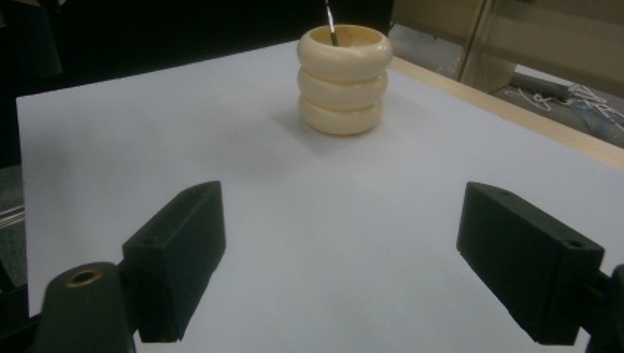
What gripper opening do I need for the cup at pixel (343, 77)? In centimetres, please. 9.7 cm
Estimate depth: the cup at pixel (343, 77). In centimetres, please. 31.3 cm.
